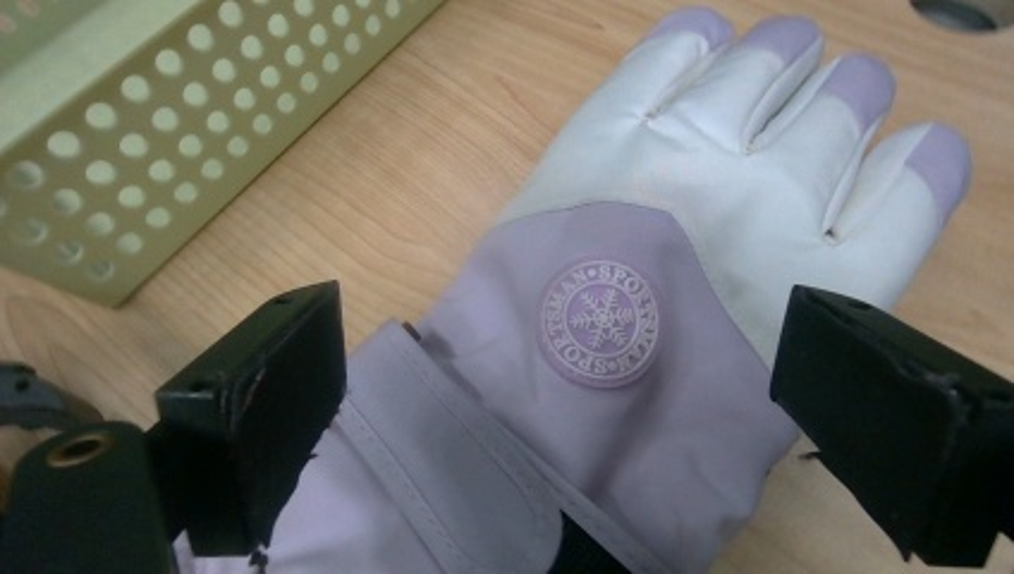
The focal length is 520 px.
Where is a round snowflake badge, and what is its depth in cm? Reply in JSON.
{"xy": [594, 324], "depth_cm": 11.9}
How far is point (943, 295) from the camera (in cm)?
19.1
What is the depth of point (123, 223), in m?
0.205
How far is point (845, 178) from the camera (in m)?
0.136
